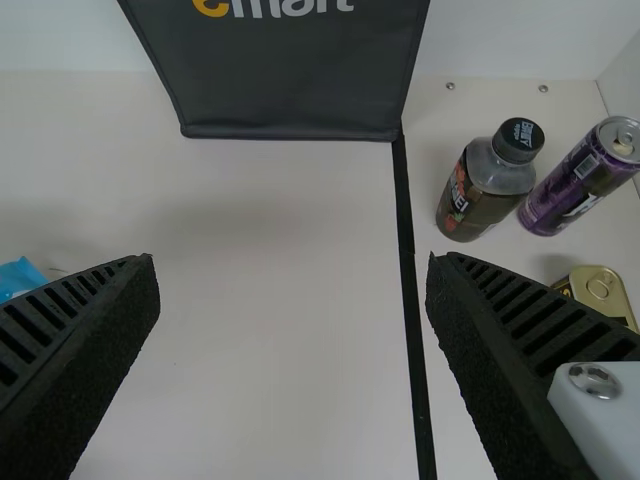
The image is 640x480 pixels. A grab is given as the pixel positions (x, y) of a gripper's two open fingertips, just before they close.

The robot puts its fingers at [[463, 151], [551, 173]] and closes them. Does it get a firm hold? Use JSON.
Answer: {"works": true}

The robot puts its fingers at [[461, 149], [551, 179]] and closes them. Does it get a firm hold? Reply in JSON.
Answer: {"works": true}

